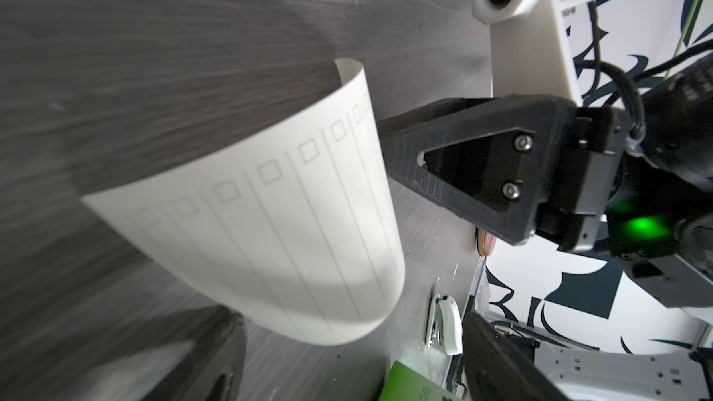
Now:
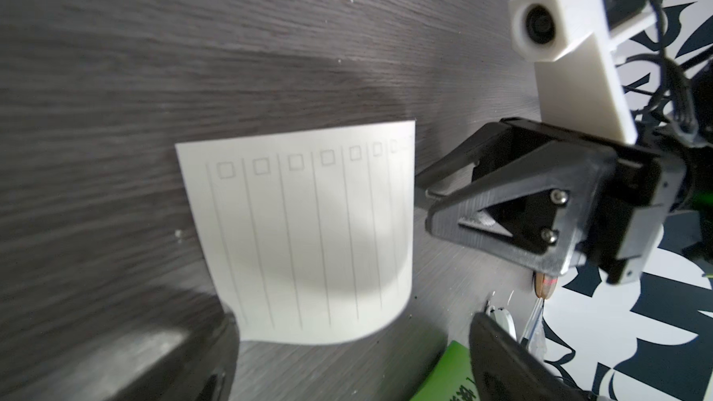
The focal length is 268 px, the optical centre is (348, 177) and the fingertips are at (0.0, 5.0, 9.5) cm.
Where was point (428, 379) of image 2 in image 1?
out of view
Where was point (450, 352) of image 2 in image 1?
[393, 376]
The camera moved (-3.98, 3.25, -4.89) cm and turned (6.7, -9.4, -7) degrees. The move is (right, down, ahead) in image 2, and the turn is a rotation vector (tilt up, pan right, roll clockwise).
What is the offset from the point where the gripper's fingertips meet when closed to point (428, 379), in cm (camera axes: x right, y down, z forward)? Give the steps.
In image 1: out of view, so can't triangulate
Depth ~ 21.3 cm
Right of the camera ~ 6.4 cm
Down from the camera ~ 15.1 cm
From the fingertips = (right, down, depth) - fingertips = (6.4, 15.1, 21.3) - (0.0, 5.0, 9.5) = (6.4, 10.1, 11.8) cm
Between the fingers? no
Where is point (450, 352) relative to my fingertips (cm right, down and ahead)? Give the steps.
In image 1: (393, 376)
Lens distortion: small
With the camera's turn undone = (393, 376) rotated by (-6.7, 9.4, 7) degrees = (416, 446)
Parallax in y = 446 - 352 = 94 px
Pixels from centre = 446 - 177 = 269 px
Depth = (focal length * move down - pixels from centre * move ahead) / parallax = (268 * 3.25 - 269 * (-4.89)) / 94 = (871 - (-1315.41)) / 94 = 2186.41 / 94 = 23.3 cm
Right of the camera ~ 8.8 cm
Down from the camera ~ 14.3 cm
From the fingertips = (right, down, depth) - fingertips = (8.8, 14.3, 23.3) - (0.0, 5.0, 9.5) = (8.8, 9.3, 13.8) cm
Between the fingers? no
